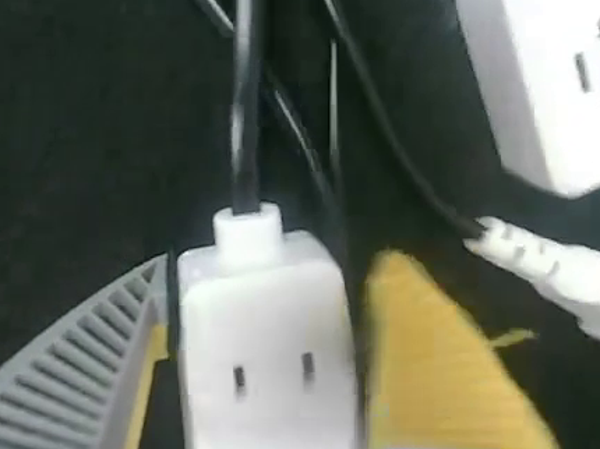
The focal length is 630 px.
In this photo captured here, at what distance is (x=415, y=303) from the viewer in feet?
0.373

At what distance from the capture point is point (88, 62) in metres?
0.103

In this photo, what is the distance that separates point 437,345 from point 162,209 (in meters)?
0.052

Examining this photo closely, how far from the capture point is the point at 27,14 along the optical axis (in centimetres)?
9.9

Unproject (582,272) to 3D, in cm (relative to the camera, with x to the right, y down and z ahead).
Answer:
(5.2, 0.9, 12.5)

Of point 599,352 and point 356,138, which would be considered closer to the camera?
point 356,138

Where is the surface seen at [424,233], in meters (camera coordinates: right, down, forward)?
(0.024, 0.002, 0.129)

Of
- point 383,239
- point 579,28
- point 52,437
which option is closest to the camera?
point 52,437

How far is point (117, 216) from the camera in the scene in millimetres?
113

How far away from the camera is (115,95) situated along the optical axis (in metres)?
0.105

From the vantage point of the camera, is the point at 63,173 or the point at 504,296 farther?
the point at 504,296

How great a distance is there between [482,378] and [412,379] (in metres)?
0.010

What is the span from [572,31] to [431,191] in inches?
1.42

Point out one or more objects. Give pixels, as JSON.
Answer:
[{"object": "white two-prong plug", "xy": [583, 283]}, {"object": "black cord", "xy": [244, 69]}, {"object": "white socket block", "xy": [263, 396]}]

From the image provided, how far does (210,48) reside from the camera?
0.106 metres

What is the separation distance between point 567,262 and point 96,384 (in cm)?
8.7

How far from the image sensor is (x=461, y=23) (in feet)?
0.383

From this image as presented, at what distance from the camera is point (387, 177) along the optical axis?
123 mm
